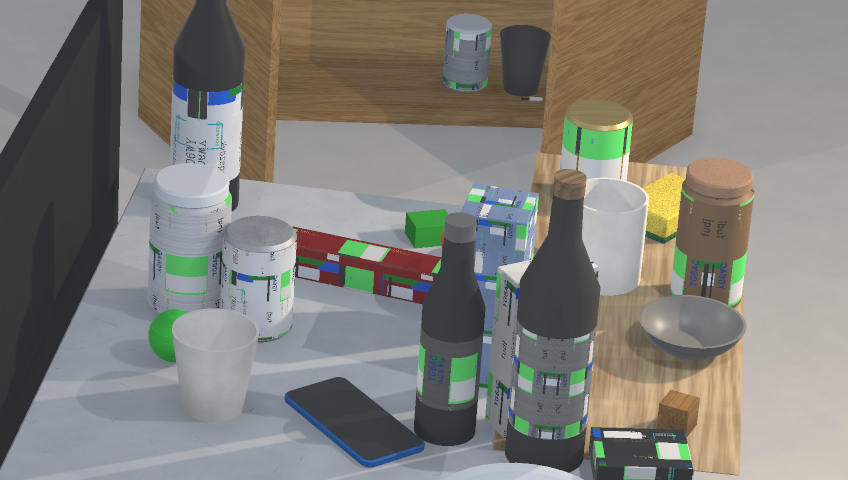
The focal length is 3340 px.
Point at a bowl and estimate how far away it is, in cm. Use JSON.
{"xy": [691, 326], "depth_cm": 344.8}
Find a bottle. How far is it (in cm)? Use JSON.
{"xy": [555, 340], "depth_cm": 311.6}
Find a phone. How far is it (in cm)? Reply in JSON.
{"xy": [354, 422], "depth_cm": 323.5}
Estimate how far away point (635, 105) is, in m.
5.183
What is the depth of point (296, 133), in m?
5.295
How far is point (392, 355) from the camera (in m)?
3.371
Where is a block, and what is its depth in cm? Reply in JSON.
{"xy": [678, 412], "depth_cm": 325.3}
